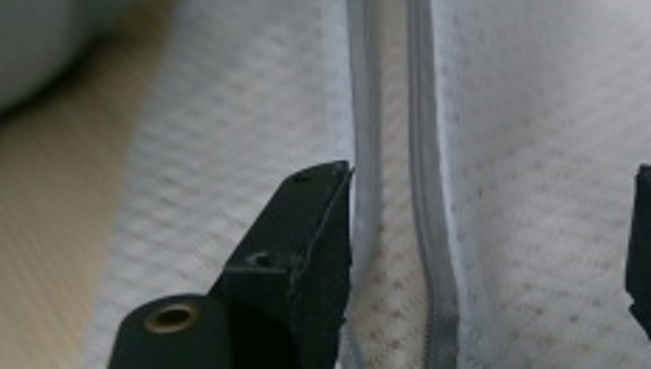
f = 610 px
[request] Based on this photo, what's the distance between the grey zipper at (x=426, y=108) and the spot at (x=435, y=159), in millimeters?
[reply] 17 millimetres
[request] I'm wondering how far the spot at (x=60, y=215) is from the spot at (x=240, y=122). [millimeters]
[reply] 53 millimetres
[request] Quick sanity check: the spot at (x=362, y=108) more than 100 millimetres out from the camera? True or false?
[reply] True
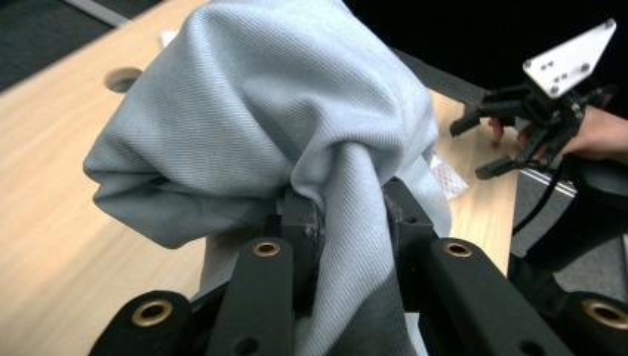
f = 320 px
[request] Based on this photo, what's the distance between the cloth at (x=296, y=134) and the spot at (x=302, y=232), in millimeters?
[reply] 29 millimetres
[request] I'm wondering how far the spot at (x=501, y=123) is from the spot at (x=18, y=281). [millimeters]
[reply] 547 millimetres
[request] Quick sanity check: the cloth at (x=296, y=134) more than 70 millimetres out from the camera? True or false?
[reply] True
